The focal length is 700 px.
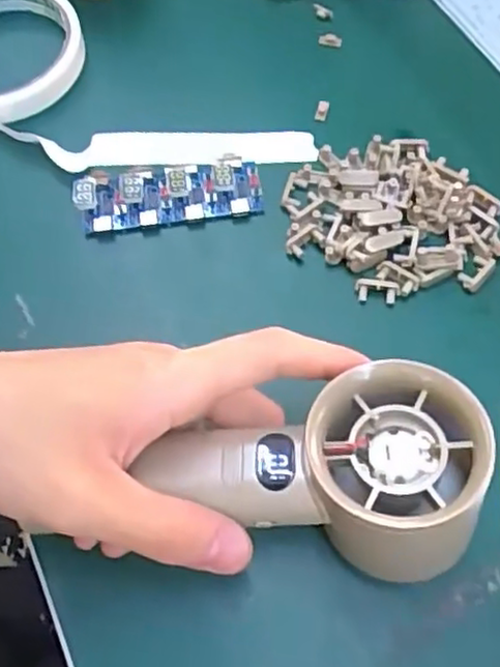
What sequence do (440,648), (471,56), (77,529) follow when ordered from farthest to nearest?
1. (471,56)
2. (440,648)
3. (77,529)

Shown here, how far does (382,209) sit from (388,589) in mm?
159

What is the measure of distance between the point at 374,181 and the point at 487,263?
0.204 ft

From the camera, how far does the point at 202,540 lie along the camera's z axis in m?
0.232

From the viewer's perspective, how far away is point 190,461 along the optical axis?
0.249 metres

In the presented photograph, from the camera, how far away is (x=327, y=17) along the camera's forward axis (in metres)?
0.374

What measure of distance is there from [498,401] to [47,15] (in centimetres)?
30.8

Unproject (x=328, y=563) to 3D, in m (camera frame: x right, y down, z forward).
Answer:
(0.029, 0.085, 0.269)

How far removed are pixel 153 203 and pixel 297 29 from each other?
0.136 meters

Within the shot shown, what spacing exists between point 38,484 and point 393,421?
4.64 inches

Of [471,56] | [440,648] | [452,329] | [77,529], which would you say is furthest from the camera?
[471,56]

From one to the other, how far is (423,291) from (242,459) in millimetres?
122

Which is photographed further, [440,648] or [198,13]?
[198,13]

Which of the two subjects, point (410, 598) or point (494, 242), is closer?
point (410, 598)

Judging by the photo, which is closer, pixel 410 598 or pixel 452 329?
pixel 410 598

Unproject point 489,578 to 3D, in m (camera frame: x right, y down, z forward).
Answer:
(0.088, 0.090, 0.271)

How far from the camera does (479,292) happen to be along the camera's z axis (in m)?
0.314

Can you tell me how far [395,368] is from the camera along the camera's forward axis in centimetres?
24.5

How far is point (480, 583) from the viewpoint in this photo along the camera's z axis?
0.270m

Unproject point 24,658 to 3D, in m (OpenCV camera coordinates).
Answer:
(-0.115, 0.164, 0.366)

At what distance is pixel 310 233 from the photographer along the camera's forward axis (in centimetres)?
32.0

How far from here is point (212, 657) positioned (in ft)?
0.859

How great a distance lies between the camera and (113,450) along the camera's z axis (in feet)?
0.754
